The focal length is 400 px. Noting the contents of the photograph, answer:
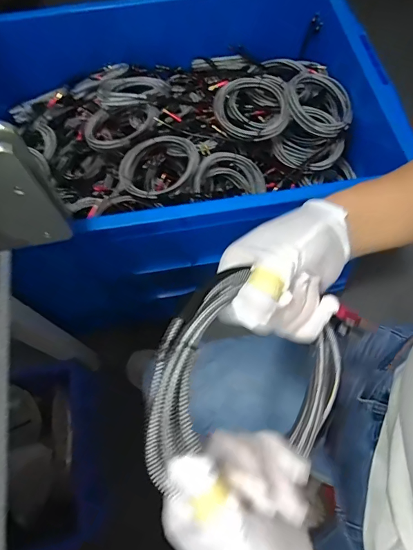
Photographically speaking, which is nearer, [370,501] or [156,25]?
[370,501]

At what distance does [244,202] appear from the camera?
0.602 m

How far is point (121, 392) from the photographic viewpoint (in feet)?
3.276

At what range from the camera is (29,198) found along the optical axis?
0.933 ft

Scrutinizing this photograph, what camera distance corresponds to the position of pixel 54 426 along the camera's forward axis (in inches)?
34.69

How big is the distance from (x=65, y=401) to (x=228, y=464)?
2.440 feet

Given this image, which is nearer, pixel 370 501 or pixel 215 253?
pixel 370 501

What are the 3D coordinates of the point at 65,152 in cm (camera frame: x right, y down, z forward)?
(-29.5, -26.0, 83.4)

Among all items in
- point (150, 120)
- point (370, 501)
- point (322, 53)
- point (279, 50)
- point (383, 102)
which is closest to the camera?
point (370, 501)

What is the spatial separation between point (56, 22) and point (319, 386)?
0.956 metres

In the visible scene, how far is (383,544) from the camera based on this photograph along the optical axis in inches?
13.42

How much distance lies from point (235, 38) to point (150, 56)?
226 mm

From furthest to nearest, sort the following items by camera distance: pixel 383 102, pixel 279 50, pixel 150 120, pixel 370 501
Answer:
1. pixel 279 50
2. pixel 150 120
3. pixel 383 102
4. pixel 370 501

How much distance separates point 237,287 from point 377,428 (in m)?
0.223

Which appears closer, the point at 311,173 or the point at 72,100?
the point at 311,173

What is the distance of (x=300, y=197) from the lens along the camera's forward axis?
590 millimetres

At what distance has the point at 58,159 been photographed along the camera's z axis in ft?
2.726

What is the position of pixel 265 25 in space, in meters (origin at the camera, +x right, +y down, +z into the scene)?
(0.142, -0.604, 0.900)

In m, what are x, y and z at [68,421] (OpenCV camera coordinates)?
(-0.287, 0.303, 0.882)

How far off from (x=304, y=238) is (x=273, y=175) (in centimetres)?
53.6

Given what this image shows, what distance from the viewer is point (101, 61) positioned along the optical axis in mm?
988

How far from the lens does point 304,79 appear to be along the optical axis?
2.558 feet

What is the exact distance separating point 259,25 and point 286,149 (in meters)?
0.372
